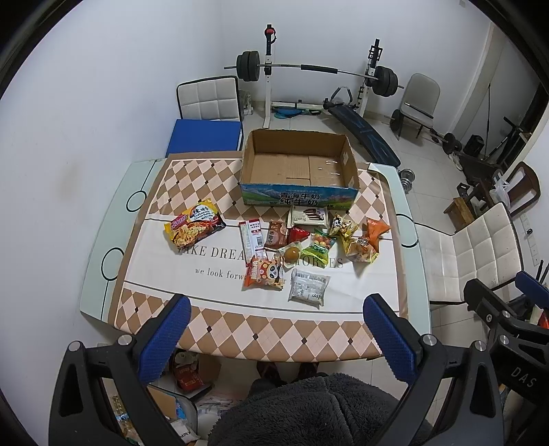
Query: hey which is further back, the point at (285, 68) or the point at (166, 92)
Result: the point at (285, 68)
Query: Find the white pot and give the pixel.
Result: I don't see a white pot.
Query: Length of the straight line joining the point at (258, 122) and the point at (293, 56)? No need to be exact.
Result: 91 cm
